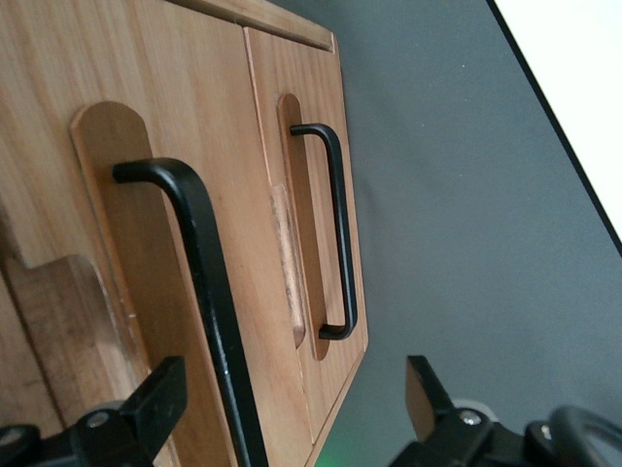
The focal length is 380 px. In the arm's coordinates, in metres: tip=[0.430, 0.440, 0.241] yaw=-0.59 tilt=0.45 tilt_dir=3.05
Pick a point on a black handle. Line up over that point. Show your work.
Black handle: at (331, 331)
Spot straight below the gripper: (406, 204)
Error right in the image ≈ -0.032 m
Error up in the image ≈ -0.073 m
Image right, in the arm's axes = (cos(yaw), sin(yaw)) = (cos(-0.59), sin(-0.59)) = (0.831, -0.556)
Image up, in the arm's axes = (-sin(yaw), cos(yaw)) = (0.556, 0.831)
Move = error right × image right + error up × image up = -0.032 × (0.831, -0.556) + (-0.073) × (0.556, 0.831) = (-0.067, -0.043) m
Target = tip + move = (0.430, 0.440) + (-0.067, -0.043) = (0.363, 0.397) m
Length of the move = √((-0.067)² + (-0.043)²) = 0.080 m
Lined up before moving (within 0.02 m)? 0.080 ≥ 0.02, so no
